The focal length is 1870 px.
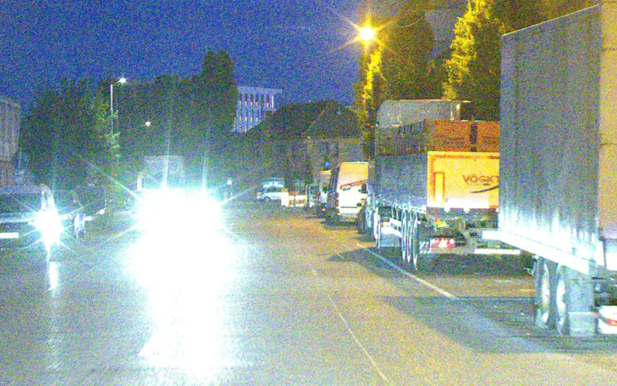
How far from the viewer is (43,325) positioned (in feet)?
70.3

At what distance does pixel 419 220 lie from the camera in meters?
38.3

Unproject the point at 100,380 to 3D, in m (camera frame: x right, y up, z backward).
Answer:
(-1.64, -1.46, -14.66)

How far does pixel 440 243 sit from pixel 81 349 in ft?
57.7

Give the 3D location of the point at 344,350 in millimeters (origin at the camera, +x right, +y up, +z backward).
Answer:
(339, -1480, -17652)

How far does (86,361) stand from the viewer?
16651mm

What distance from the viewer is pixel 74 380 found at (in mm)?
14730

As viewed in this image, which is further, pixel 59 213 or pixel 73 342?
pixel 59 213

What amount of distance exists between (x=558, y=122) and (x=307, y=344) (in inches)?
159

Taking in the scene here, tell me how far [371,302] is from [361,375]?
1008cm

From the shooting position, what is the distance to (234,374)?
15061mm

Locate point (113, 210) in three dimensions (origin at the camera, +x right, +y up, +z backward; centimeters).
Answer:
(-785, -70, -7524)

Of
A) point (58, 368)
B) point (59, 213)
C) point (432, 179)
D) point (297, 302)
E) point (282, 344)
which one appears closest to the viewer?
point (58, 368)

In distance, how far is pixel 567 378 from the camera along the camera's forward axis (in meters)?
14.9

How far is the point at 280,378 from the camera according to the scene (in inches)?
581

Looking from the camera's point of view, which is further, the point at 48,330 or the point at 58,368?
the point at 48,330

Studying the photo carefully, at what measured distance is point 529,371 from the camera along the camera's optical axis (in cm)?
1546

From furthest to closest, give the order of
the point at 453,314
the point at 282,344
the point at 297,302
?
the point at 297,302
the point at 453,314
the point at 282,344

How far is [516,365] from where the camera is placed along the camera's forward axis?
16.1 m

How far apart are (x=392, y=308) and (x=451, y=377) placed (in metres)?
8.89

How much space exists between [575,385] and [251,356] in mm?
3694

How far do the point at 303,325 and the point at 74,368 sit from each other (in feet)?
17.7

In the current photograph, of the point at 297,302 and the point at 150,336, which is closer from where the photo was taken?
the point at 150,336
